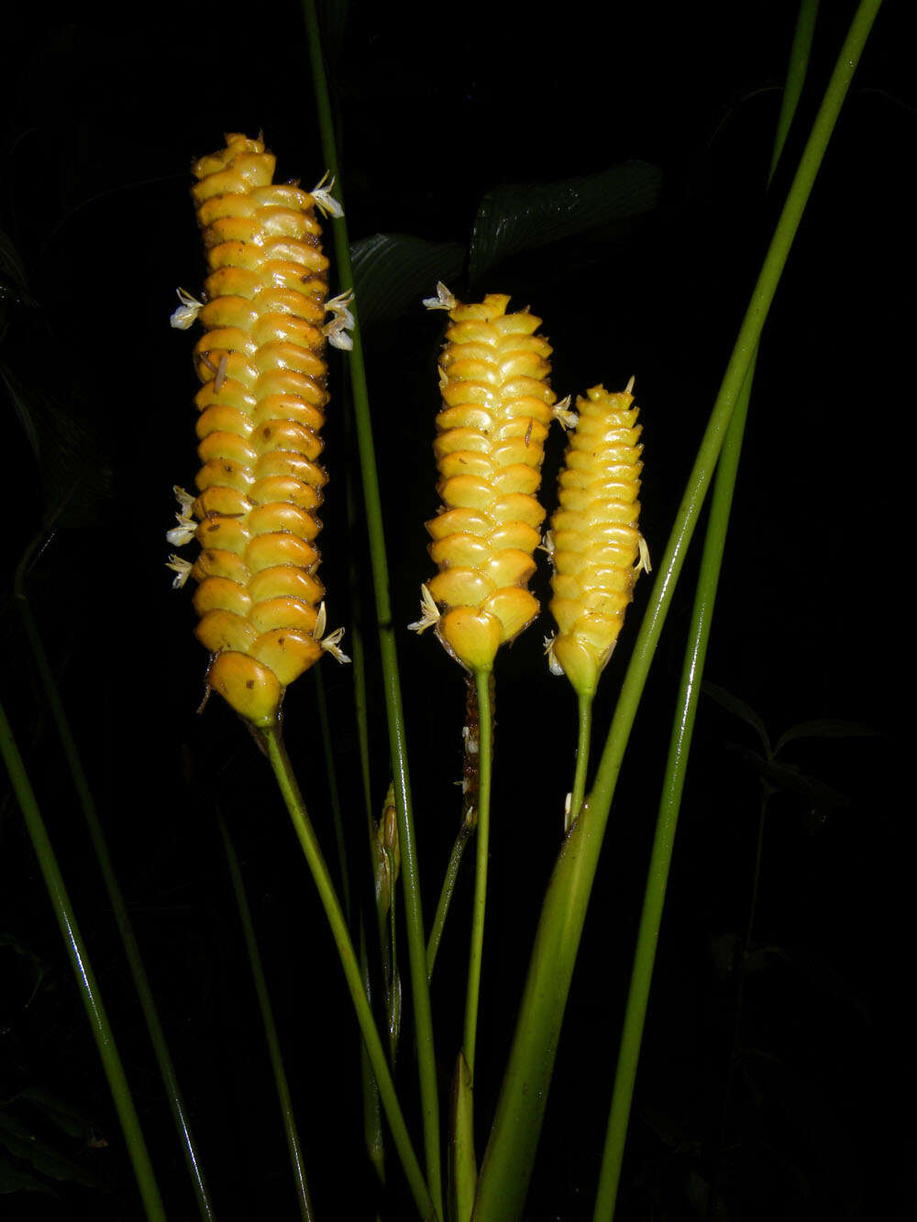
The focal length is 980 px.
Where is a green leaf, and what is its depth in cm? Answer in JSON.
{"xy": [560, 210], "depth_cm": 42.2}
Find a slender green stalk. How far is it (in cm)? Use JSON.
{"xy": [594, 813], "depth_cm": 35.2}
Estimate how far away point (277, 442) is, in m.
0.336
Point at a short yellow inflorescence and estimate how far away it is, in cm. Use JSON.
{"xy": [257, 428], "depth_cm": 34.0}
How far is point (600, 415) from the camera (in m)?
0.371
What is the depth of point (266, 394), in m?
0.338
